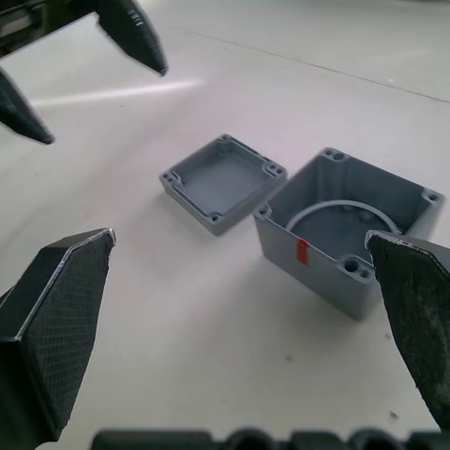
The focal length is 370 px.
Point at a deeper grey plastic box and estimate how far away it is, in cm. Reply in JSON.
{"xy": [321, 260], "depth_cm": 18.0}
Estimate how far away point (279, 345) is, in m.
0.199
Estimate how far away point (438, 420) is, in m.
0.070
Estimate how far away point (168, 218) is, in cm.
28.6
